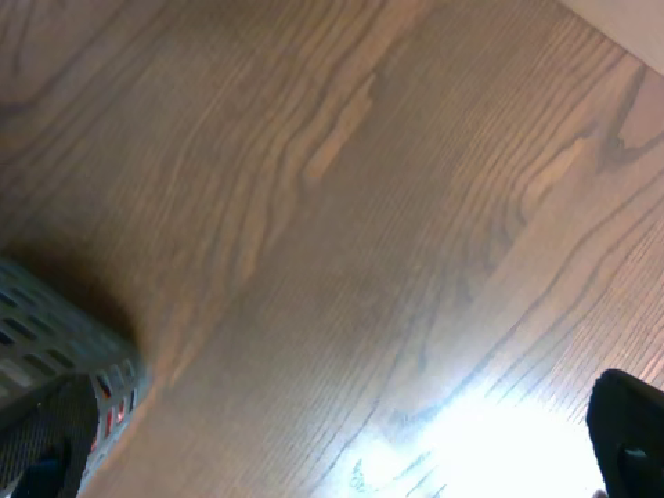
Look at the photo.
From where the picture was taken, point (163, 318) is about 421 mm away.
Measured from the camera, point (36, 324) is 328 mm away.
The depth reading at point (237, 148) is 418 mm.
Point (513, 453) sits 409 mm from the camera.
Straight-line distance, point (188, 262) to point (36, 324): 129 mm.
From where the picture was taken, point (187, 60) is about 420 mm away.
